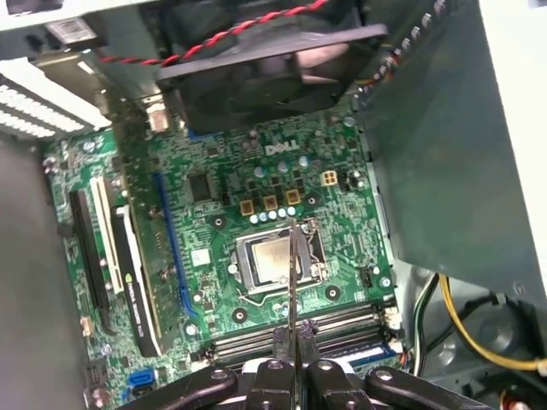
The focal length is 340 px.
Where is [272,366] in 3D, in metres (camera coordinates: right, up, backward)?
(0.000, -0.050, -0.106)

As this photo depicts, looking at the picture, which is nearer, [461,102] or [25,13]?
[25,13]

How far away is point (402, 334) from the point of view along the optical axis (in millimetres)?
252

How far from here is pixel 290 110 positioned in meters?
0.21

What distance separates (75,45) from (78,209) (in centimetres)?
15.6

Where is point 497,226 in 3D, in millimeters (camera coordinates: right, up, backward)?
(101, -8, -150)

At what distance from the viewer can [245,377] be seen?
0.349 ft

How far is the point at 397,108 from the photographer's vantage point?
21.9 cm

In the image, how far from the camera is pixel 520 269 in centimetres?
14.2

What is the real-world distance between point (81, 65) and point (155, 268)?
4.62 inches

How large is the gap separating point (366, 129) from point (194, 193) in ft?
0.49

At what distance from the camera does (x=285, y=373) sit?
102mm

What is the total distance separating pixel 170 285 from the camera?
0.752ft

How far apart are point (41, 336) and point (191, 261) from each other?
4.21 inches

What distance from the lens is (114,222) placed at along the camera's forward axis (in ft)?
0.64

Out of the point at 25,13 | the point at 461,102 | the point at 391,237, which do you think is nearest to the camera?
the point at 25,13

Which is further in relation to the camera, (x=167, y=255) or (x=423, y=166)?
(x=167, y=255)

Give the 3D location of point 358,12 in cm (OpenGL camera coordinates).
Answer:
(3.4, 7.7, -13.1)

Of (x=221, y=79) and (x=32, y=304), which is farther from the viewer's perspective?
(x=32, y=304)

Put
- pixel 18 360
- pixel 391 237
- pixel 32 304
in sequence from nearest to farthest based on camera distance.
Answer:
pixel 18 360, pixel 32 304, pixel 391 237

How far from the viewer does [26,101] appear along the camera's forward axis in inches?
7.37

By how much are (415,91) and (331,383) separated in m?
0.17

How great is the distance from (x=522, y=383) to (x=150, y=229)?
0.29m
